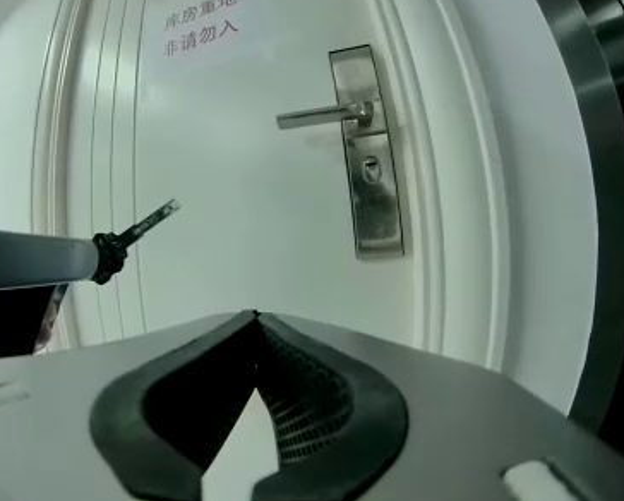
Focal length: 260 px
What distance separates point (316, 67) from the camera, in m?
0.355
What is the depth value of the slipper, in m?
not found
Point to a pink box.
pink box not visible
The printed notice: more than 0.21 m from the lens or not?
yes
depth check: point (348, 43) beyond point (69, 177)?
no
